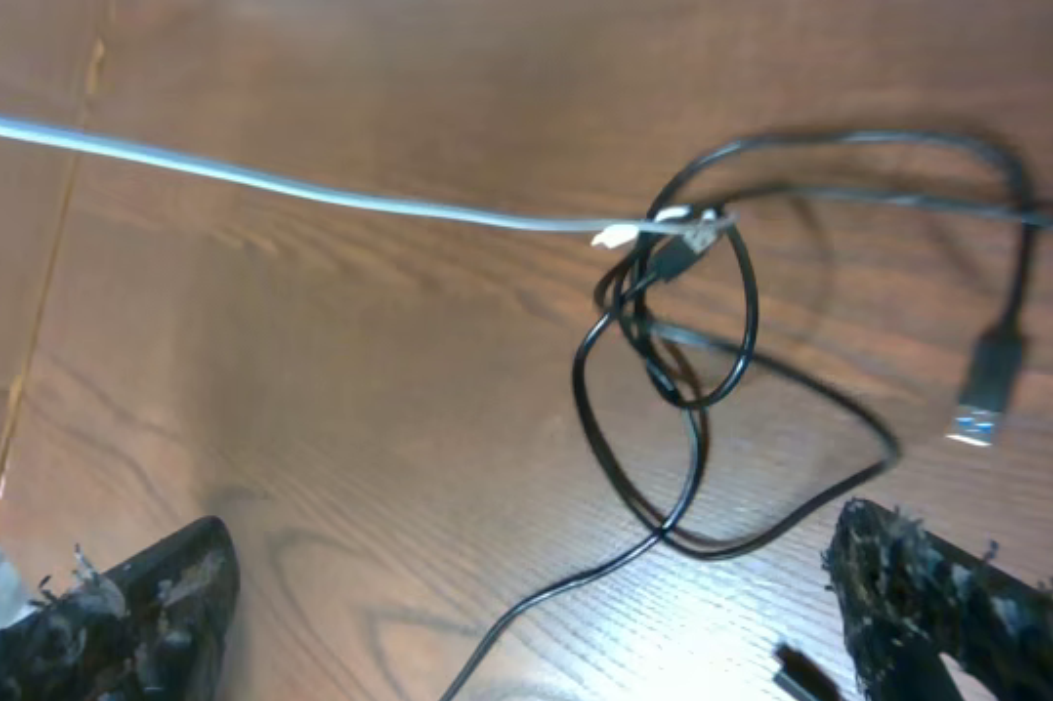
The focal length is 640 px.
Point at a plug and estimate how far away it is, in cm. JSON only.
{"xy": [997, 364], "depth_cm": 23.5}
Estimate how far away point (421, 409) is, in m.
0.41
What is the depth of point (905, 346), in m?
0.25
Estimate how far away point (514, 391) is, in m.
0.36
